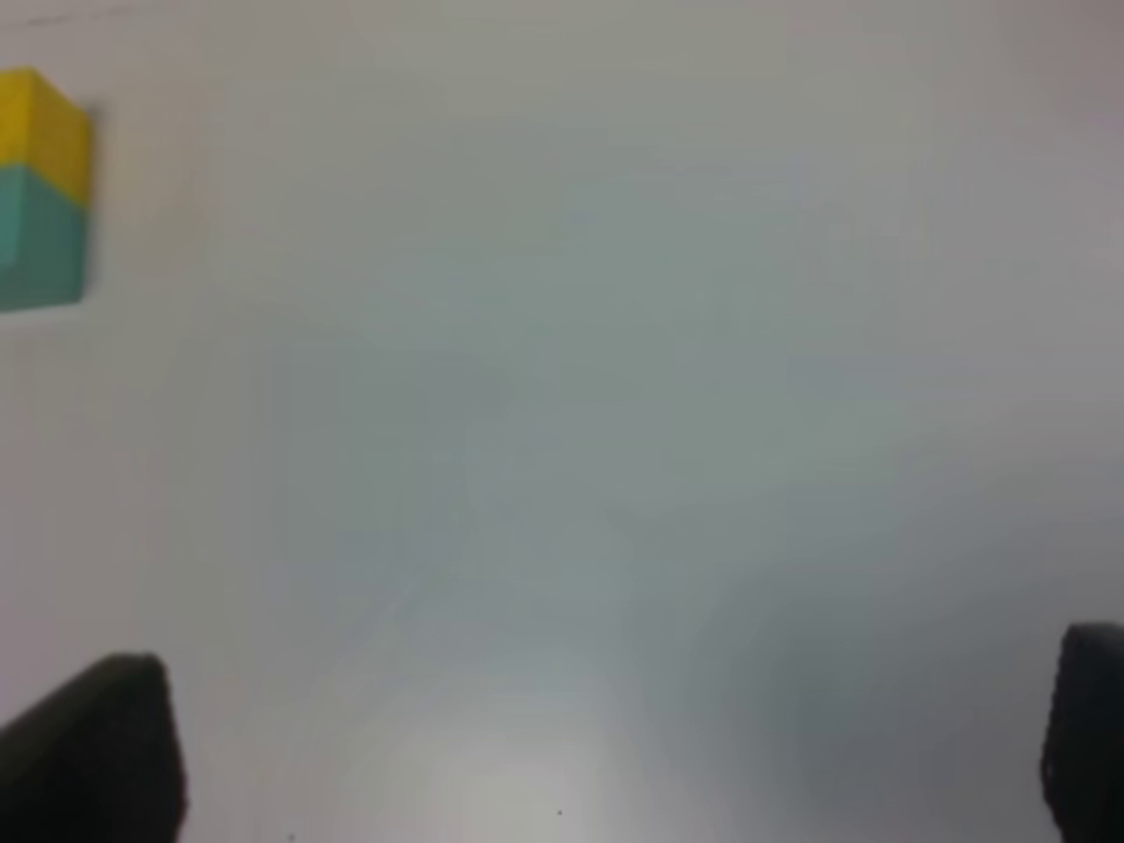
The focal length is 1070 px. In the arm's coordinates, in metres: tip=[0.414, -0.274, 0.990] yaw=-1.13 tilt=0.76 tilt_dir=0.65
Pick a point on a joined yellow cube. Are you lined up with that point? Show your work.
Joined yellow cube: pixel (48, 123)
Where the gripper would land if it went straight down: (695, 765)
Gap right in the image ≈ -0.224 m
Gap up in the image ≈ 0.228 m
Image right, in the arm's axes = (cos(yaw), sin(yaw)) = (cos(-1.13), sin(-1.13)) = (0.427, -0.904)
Image up, in the arm's axes = (-sin(yaw), cos(yaw)) = (0.904, 0.427)
Move = gap right · image right + gap up · image up = -0.224 · (0.427, -0.904) + 0.228 · (0.904, 0.427) = (0.110, 0.300) m
New position = tip + move = (0.414, -0.274) + (0.110, 0.300) = (0.524, 0.026) m
Length of the move = √(0.110² + 0.300²) = 0.320 m
Lined up (within 0.02 m)? 0.320 ≥ 0.02, so no
